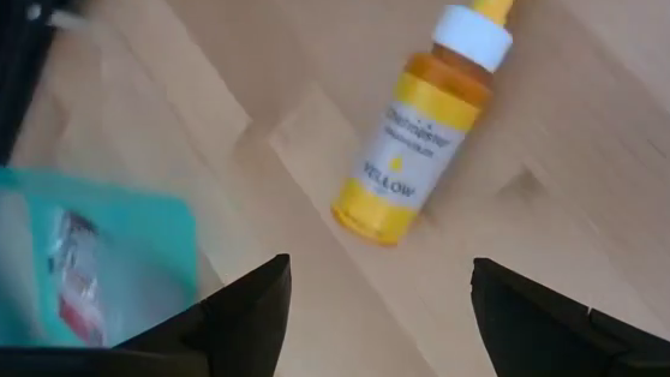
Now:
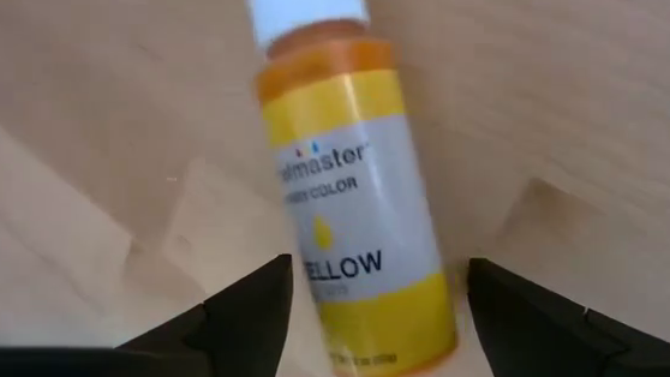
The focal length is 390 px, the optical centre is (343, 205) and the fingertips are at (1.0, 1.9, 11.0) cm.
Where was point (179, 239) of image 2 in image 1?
[283, 136]
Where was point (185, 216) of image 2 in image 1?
[294, 121]
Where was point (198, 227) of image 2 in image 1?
[301, 132]
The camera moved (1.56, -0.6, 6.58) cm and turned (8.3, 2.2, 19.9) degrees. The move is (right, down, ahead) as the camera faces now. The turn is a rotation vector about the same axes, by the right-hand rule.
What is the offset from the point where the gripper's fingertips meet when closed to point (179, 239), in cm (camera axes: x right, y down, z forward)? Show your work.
Match in image 1: (283, 136)
Lens distortion: small
With the camera's turn undone = (283, 136) rotated by (-8.3, -2.2, -19.9) degrees = (258, 219)
Shift in x = 258 − 179 = 79 px
Pixels from centre = 258 − 343 = -85 px
Depth = (focal length × move right − pixels from centre × move ahead) ÷ shift = (390 × 1.56 − (-85) × 6.58) ÷ 79 = (608.4 − (-559.3)) ÷ 79 = 1167.7 ÷ 79 = 14.8 cm
Right of the camera = (x − centre x) × depth ÷ focal length = (179 − 343) × 14.8 ÷ 390 = -6.2 cm
Down from the camera = (y − centre y) × depth ÷ focal length = (239 − 205) × 14.8 ÷ 390 = 1.3 cm
Offset = (right, down, depth) − fingertips = (-6.2, 1.3, 14.8) − (1.0, 1.9, 11.0) = (-7.2, -0.6, 3.8) cm
Would closing now pinch that exact spot? no
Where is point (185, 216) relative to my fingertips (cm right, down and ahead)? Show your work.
Match in image 1: (294, 121)
Lens distortion: small
With the camera's turn undone = (294, 121) rotated by (-8.3, -2.2, -19.9) degrees = (264, 201)
Shift in x = 264 − 185 = 79 px
Pixels from centre = 264 − 343 = -79 px
Depth = (focal length × move right − pixels from centre × move ahead) ÷ shift = (390 × 1.56 − (-79) × 6.58) ÷ 79 = (608.4 − (-519.82)) ÷ 79 = 1128.22 ÷ 79 = 14.3 cm
Right of the camera = (x − centre x) × depth ÷ focal length = (185 − 343) × 14.3 ÷ 390 = -5.8 cm
Down from the camera = (y − centre y) × depth ÷ focal length = (216 − 205) × 14.3 ÷ 390 = 0.4 cm
Offset = (right, down, depth) − fingertips = (-5.8, 0.4, 14.3) − (1.0, 1.9, 11.0) = (-6.8, -1.5, 3.3) cm
Would closing now pinch that exact spot? no
